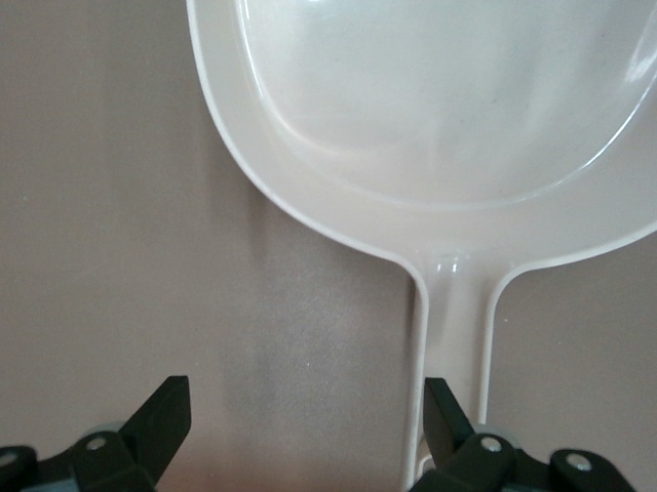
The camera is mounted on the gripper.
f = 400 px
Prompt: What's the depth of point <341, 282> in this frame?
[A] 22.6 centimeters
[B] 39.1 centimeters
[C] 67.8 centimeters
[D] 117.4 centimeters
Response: A

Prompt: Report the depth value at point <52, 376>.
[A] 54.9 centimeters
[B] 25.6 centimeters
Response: B

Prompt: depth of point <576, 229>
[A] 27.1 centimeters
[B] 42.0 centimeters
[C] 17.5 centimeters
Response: C

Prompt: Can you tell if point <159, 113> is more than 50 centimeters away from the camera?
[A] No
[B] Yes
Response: A

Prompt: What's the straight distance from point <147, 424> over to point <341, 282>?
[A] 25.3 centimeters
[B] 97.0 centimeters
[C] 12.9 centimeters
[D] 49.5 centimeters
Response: C

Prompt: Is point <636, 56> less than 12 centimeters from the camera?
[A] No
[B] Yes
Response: A

